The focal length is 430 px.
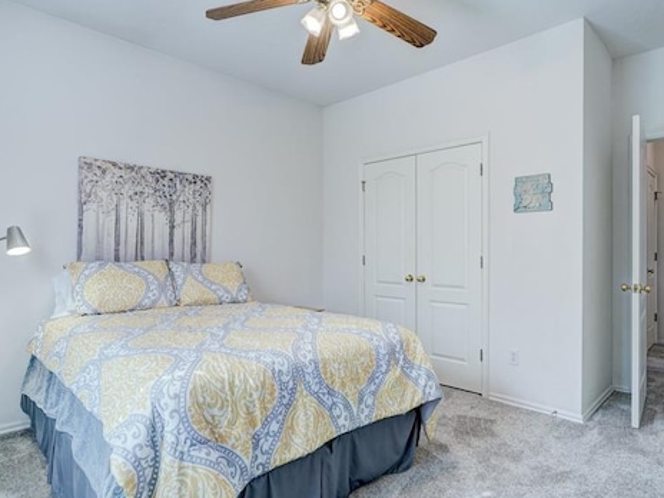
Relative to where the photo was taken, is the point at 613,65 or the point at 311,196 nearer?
the point at 613,65

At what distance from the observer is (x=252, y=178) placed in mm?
3986

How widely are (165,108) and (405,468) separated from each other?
3.04 meters

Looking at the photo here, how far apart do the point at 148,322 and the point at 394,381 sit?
4.40 feet

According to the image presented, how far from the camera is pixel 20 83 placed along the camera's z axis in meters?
2.73

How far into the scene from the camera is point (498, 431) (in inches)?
105

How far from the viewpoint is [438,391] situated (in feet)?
7.36

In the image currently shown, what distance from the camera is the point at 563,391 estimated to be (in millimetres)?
2913

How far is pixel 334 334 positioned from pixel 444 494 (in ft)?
2.93

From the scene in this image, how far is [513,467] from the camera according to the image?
222cm

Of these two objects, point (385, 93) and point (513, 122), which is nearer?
point (513, 122)

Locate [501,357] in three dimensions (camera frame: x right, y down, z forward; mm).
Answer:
(1288, 821, 3240)

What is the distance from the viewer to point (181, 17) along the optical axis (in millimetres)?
2884

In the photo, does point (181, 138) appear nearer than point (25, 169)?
No

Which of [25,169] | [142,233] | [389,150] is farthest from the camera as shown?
[389,150]

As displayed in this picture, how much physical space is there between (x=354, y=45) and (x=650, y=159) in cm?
371

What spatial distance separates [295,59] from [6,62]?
1913 millimetres

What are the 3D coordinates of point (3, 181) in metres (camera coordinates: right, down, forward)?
(-2.00, -0.41, 2.66)

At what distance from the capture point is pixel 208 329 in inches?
83.9

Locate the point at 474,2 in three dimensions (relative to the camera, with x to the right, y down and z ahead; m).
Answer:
(0.88, -1.51, 2.66)

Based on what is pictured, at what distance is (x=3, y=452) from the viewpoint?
242 centimetres

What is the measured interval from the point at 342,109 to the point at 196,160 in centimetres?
165

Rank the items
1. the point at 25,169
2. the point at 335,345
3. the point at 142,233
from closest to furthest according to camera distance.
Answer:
the point at 335,345
the point at 25,169
the point at 142,233
